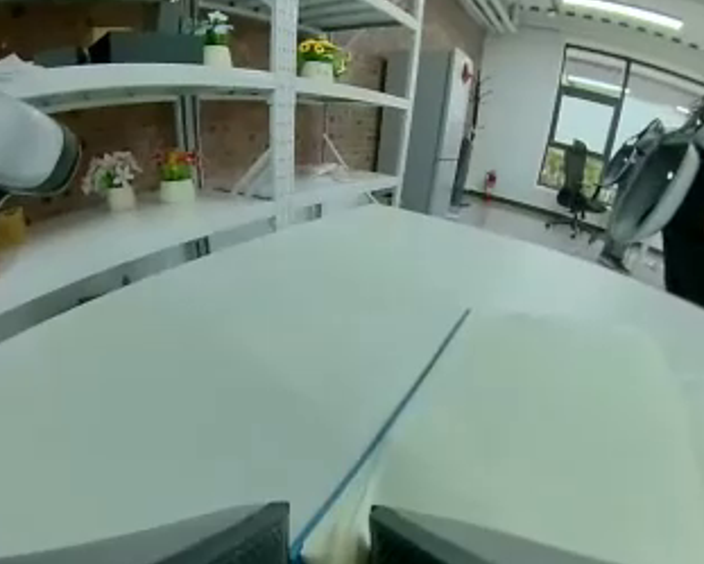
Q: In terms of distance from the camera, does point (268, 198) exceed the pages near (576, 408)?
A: Yes.
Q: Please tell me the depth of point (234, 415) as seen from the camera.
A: About 14.1 centimeters from the camera.
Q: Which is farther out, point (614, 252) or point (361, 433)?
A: The more distant is point (614, 252).
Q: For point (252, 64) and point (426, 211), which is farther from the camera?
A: Point (426, 211) is further away.
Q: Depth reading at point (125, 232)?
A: Approximately 86.4 centimeters.
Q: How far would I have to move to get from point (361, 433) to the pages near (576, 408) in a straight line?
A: I get 12.3 centimeters.
